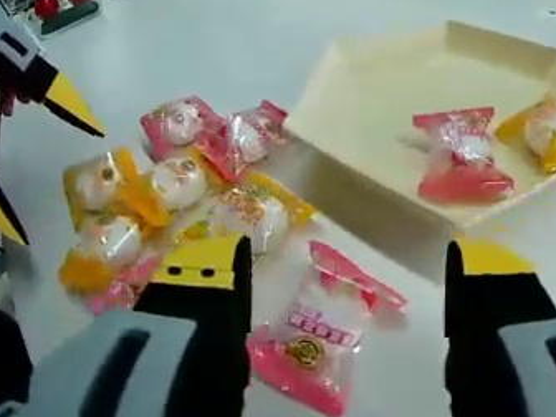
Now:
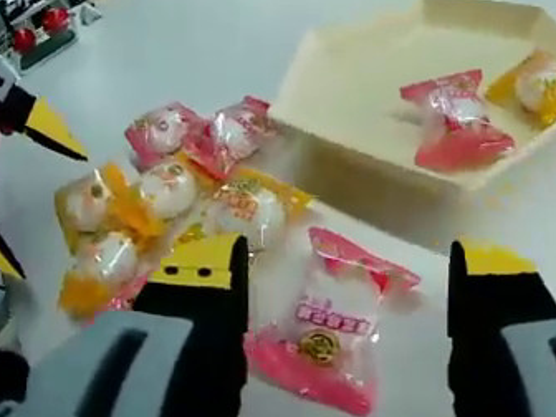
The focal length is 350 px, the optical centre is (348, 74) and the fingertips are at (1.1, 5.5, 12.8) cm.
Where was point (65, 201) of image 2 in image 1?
[75, 179]
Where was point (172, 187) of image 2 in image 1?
[183, 182]
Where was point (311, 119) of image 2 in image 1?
[325, 136]
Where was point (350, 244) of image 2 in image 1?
[346, 261]
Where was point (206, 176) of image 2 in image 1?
[216, 174]
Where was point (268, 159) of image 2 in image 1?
[278, 166]
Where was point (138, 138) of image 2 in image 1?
[153, 126]
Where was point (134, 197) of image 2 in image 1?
[146, 187]
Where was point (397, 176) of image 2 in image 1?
[398, 203]
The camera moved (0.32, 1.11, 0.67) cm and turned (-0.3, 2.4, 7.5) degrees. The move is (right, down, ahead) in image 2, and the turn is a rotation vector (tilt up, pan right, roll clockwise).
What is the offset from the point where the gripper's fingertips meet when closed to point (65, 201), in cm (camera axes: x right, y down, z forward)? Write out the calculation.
Match in image 1: (75, 179)
Lens distortion: too large to triangulate
Depth ≈ 15.6 cm
Right of the camera ≈ -17.9 cm
Down from the camera ≈ 8.0 cm
From the fingertips = (right, down, depth) - fingertips = (-17.9, 8.0, 15.6) - (1.1, 5.5, 12.8) = (-19.0, 2.5, 2.8) cm
Between the fingers? no
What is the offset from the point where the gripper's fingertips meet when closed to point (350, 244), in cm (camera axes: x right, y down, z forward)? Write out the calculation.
Match in image 1: (346, 261)
Lens distortion: too large to triangulate
Depth ≈ 12.8 cm
Right of the camera ≈ 0.1 cm
Down from the camera ≈ 6.8 cm
From the fingertips = (right, down, depth) - fingertips = (0.1, 6.8, 12.8) - (1.1, 5.5, 12.8) = (-1.0, 1.3, 0.0) cm
Between the fingers? maybe
